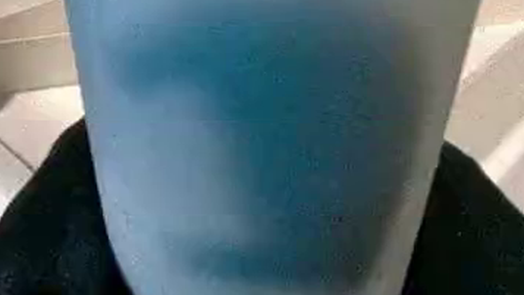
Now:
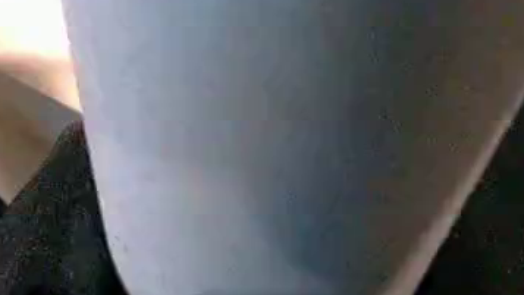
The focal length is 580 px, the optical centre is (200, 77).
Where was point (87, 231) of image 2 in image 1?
on the gripper
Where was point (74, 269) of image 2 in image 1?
on the gripper
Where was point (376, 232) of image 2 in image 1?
on the gripper
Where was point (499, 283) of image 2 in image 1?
on the gripper
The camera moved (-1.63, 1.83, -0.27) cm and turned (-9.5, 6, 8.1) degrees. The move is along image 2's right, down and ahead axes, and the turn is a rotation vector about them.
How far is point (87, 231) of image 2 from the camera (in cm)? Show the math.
Match in image 1: it moves with the camera, so can't triangulate
Depth ~ 8.0 cm
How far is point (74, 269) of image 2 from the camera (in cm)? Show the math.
Match in image 1: it moves with the camera, so can't triangulate
Depth ~ 7.4 cm
